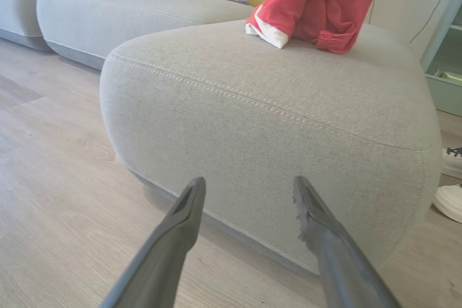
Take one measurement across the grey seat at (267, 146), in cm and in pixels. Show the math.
Real size: about 53.1 cm
Edges: (111, 141), (440, 152)
Size in the image = sqrt((440 - 111)^2 + (152 - 141)^2) = 329 px
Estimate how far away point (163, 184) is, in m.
0.42
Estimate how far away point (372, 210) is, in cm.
24.8
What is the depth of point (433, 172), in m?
0.24
